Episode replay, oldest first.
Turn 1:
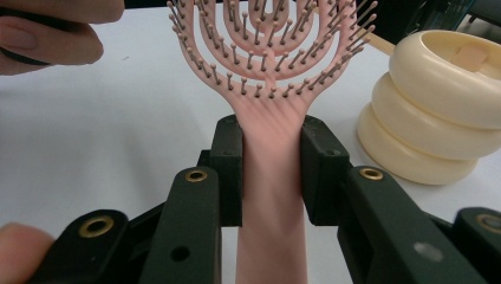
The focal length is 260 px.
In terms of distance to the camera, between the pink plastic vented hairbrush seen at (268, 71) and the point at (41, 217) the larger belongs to the point at (41, 217).
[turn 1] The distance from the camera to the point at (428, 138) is 18.8cm.
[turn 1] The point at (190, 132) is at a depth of 23.4cm.
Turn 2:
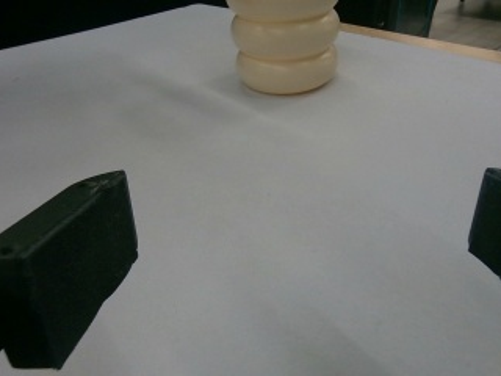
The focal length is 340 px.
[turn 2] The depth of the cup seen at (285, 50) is 29.4cm.
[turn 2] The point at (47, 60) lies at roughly 47.2cm from the camera.
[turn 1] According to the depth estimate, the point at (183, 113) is 25.1cm from the camera.
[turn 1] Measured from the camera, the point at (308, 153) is 8.9cm away.
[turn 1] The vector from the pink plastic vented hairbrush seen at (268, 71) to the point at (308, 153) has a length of 3.5cm.
